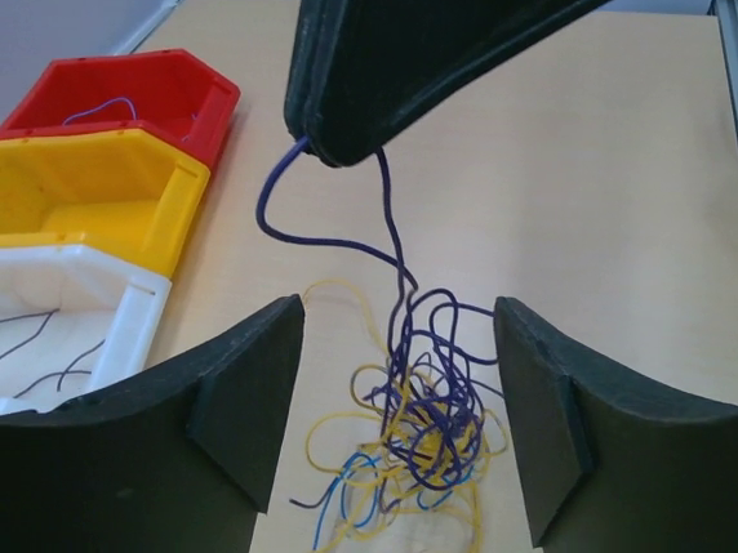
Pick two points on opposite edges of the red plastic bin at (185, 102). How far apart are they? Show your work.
True size: about 18.5 cm
Edge pixels: (34, 85), (230, 116)
Size in the image = sqrt((230 - 34)^2 + (116 - 85)^2) = 198 px
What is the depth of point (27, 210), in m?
0.462
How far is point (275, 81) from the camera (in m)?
0.586
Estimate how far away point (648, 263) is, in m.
0.394
